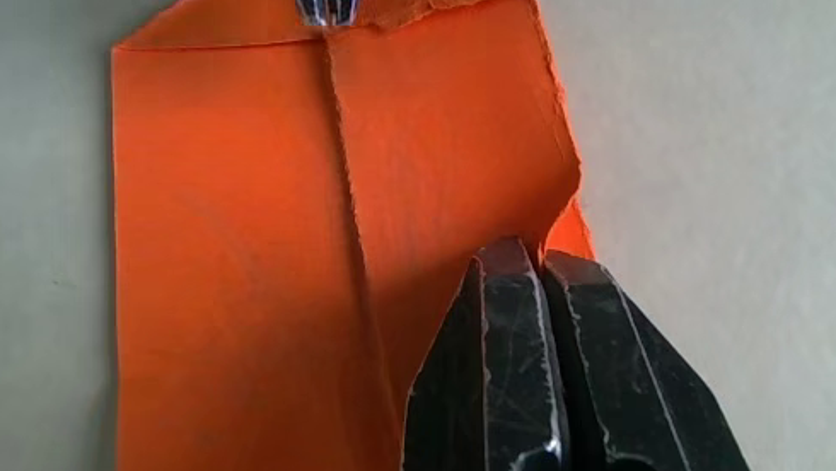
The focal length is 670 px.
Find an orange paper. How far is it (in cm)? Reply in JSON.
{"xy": [313, 180], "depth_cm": 10.8}
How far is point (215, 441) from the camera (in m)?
0.090
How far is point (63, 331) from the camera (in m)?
0.093
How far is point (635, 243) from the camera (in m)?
0.113
